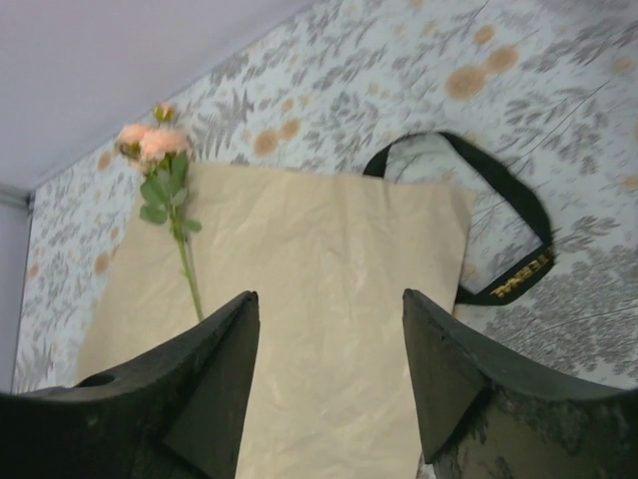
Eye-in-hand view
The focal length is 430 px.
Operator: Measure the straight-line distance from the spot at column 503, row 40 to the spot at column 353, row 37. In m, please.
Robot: ~0.189 m
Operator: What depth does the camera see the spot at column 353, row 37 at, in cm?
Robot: ~54.2 cm
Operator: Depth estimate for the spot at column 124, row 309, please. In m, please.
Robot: ~0.649 m
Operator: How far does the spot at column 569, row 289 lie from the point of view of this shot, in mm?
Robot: ~343 mm
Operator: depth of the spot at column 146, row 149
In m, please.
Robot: ~0.630 m
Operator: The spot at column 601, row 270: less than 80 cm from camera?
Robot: Yes
